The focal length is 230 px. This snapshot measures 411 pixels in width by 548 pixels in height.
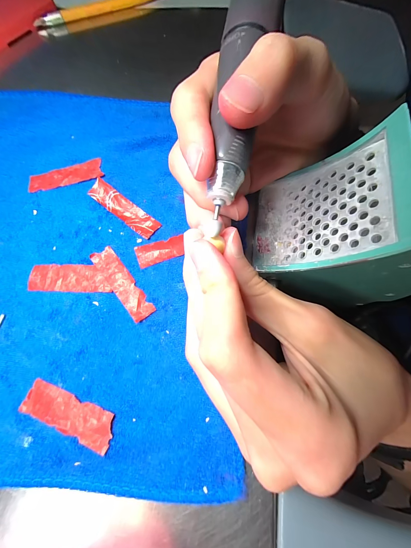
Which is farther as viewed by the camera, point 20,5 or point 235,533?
point 20,5

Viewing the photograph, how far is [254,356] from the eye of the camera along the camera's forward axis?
0.08m

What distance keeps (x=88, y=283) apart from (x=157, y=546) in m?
0.15

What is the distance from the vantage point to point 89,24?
25.6 centimetres

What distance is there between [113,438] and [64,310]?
0.09 m

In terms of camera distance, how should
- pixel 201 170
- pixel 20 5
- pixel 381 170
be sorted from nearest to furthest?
pixel 201 170 → pixel 381 170 → pixel 20 5

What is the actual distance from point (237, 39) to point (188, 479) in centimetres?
22.2

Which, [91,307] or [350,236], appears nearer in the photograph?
[350,236]

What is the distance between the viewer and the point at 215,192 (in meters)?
0.10

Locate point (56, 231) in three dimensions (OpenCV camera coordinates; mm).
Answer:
(-112, -32, 175)

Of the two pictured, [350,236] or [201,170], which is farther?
[350,236]

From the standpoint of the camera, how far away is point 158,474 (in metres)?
0.13

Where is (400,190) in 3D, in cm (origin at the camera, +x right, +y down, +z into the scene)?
(9.0, -3.9, 10.8)

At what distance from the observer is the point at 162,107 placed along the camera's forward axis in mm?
206

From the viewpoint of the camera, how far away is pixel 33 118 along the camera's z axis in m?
0.20

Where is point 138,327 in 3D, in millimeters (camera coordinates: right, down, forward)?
(-44, 36, 154)

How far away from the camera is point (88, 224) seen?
0.18 metres

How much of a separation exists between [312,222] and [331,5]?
31.4 cm

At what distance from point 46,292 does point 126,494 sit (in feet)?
0.43

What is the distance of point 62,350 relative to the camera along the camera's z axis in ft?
0.49

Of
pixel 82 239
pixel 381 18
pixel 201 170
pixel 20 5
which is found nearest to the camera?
pixel 201 170

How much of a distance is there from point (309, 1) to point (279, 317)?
14.53 inches

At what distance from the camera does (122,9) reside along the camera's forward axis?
0.25 metres
